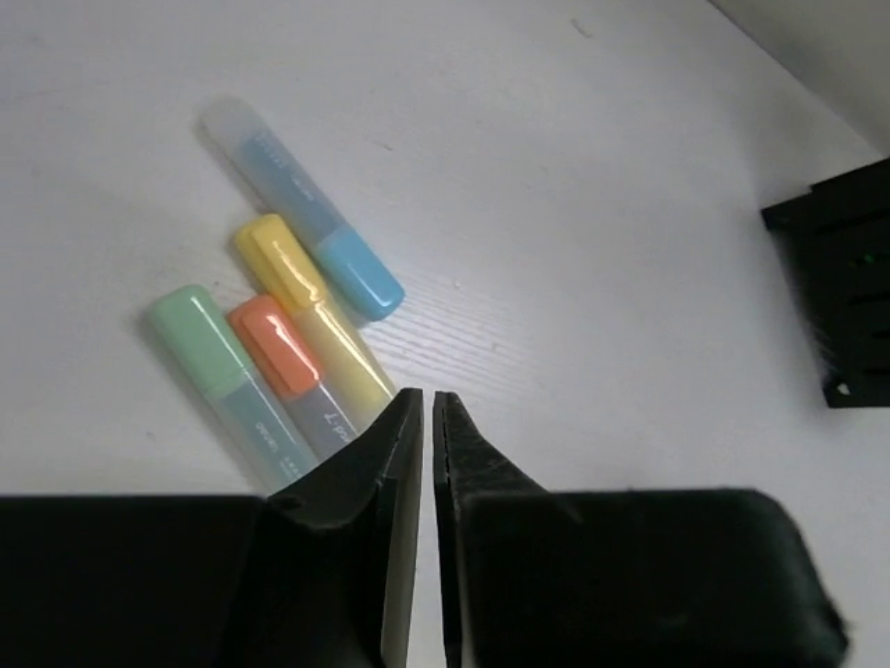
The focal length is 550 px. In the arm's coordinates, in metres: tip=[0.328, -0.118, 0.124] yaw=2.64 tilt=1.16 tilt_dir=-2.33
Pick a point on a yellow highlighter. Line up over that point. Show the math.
Yellow highlighter: at (317, 317)
Where the gripper would land: (313, 420)
Gap right in the image: about -0.003 m
Gap up in the image: about 0.044 m
Image right, in the arm's axes = (cos(yaw), sin(yaw)) = (cos(2.64), sin(2.64)) = (-0.877, 0.481)
Image up, in the arm's axes = (-sin(yaw), cos(yaw)) = (-0.481, -0.877)
Move = gap right * image right + gap up * image up = -0.003 * (-0.877, 0.481) + 0.044 * (-0.481, -0.877) = (-0.019, -0.040) m
New position = tip + move = (0.328, -0.118) + (-0.019, -0.040) = (0.309, -0.158) m
Distance to move = sqrt((-0.019)^2 + (-0.040)^2) = 0.044 m
Lined up before the move (within 0.02 m)? 0.044 >= 0.02, so no
